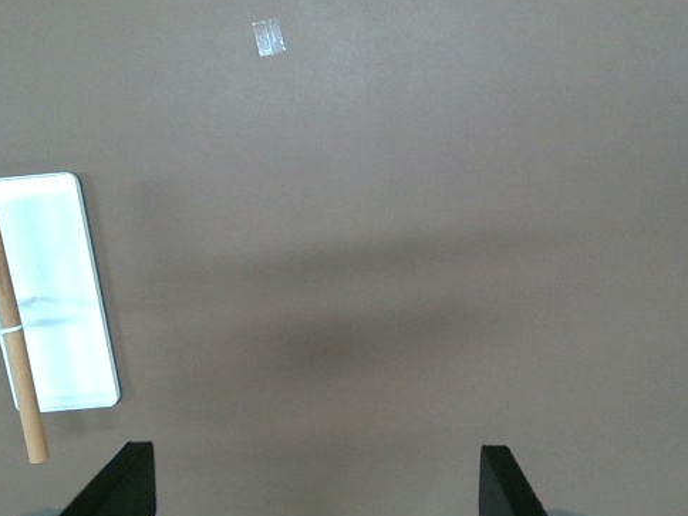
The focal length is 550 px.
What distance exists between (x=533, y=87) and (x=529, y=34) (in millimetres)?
46

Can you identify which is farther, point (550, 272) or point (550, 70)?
point (550, 272)

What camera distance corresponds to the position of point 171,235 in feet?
1.737

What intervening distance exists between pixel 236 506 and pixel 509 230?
15.96 inches

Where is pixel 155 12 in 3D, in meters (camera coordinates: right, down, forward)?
(-0.167, -0.219, 0.486)

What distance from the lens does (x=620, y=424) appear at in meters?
0.566

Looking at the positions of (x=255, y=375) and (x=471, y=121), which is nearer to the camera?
(x=471, y=121)

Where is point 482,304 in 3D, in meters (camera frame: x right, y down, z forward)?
(0.136, 0.046, 0.540)

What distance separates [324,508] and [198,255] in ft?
0.989

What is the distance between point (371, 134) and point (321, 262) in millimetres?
130

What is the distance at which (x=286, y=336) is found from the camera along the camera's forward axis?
21.66 inches

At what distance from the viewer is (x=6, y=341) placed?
0.446 m

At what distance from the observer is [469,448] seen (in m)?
0.574

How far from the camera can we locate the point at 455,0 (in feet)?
1.572

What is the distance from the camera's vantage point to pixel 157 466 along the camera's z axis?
22.98 inches

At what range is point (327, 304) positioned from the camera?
0.542 meters

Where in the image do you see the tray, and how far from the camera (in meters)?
(53, 290), 0.540 meters
